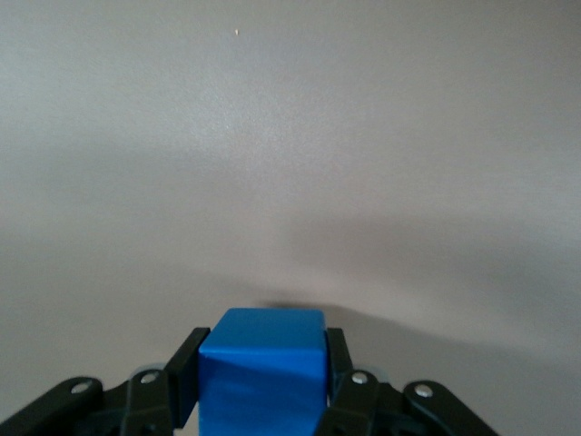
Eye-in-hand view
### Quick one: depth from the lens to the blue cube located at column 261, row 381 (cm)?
Around 13.7cm.

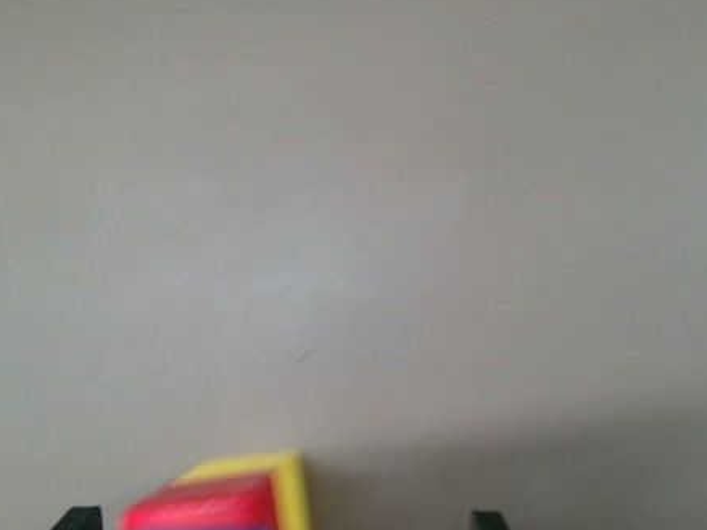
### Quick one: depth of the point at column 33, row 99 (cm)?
Around 34.8cm.

